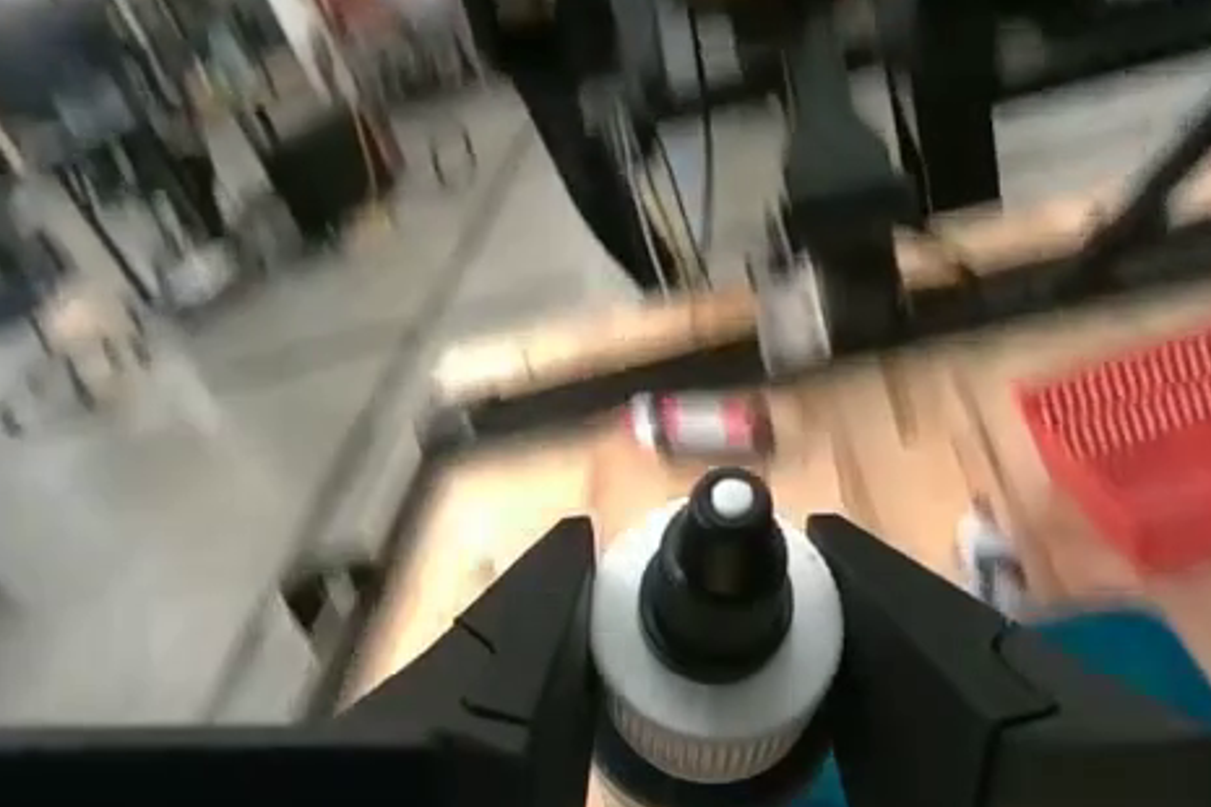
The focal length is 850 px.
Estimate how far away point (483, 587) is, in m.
0.563
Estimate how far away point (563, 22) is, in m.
0.261
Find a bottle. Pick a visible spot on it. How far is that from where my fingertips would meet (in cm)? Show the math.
Where the fingertips would meet: pixel (711, 548), depth: about 11.0 cm
Bottle: pixel (720, 615), depth: about 7.6 cm
Forward = object depth - fingertip depth = 7.6 - 11.0 = -3.4 cm
Right of the fingertips: about -0.2 cm
Down from the fingertips: about 0.0 cm
Distance = sqrt(forward^2 + right^2 + down^2) = sqrt((-3.4)^2 + (-0.2)^2 + 0.0^2) = 3.4 cm
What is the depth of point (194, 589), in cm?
224.6
